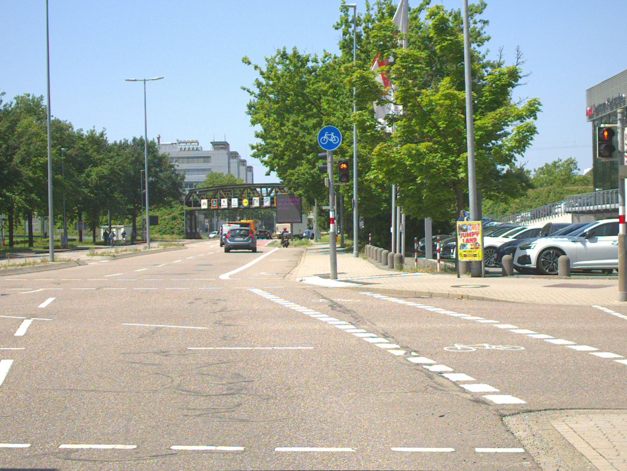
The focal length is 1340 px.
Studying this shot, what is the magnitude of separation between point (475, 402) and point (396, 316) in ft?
29.3

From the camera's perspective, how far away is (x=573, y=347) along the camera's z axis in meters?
14.9

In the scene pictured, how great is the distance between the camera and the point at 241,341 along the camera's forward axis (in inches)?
624

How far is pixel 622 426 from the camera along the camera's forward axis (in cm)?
945

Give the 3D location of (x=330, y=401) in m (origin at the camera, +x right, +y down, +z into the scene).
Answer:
(0.14, 1.33, 10.81)

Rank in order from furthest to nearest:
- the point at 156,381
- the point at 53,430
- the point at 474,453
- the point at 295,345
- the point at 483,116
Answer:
the point at 483,116
the point at 295,345
the point at 156,381
the point at 53,430
the point at 474,453

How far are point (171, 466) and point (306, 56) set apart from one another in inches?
2298

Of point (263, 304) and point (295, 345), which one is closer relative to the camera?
point (295, 345)

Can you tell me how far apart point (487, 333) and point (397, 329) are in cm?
131

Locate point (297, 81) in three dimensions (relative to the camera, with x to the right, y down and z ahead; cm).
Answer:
(-77, -744, 6523)

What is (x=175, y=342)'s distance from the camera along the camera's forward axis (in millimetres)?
15796

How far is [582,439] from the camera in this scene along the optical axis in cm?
902

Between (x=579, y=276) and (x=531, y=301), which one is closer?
(x=531, y=301)

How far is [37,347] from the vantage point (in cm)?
1534

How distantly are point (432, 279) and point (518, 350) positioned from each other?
14.8m

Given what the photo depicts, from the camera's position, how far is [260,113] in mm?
79187

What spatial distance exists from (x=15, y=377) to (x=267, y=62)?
5460 centimetres

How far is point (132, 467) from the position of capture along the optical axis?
317 inches

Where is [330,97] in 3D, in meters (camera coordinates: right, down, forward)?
(0.86, -6.69, 65.71)

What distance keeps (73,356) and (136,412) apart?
13.7 ft

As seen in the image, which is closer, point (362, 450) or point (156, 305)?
point (362, 450)

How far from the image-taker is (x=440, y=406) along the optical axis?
10523 millimetres

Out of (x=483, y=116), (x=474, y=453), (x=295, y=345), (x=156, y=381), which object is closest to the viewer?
(x=474, y=453)
